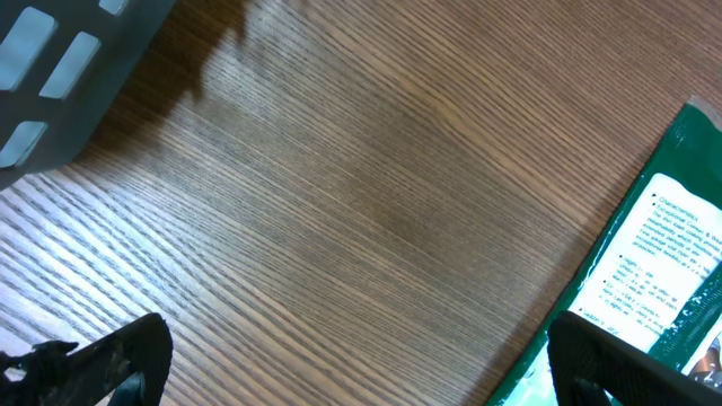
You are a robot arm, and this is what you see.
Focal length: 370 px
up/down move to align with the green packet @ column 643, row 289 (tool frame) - 4.7 centimeters down
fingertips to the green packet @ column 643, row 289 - 16.8 centimeters
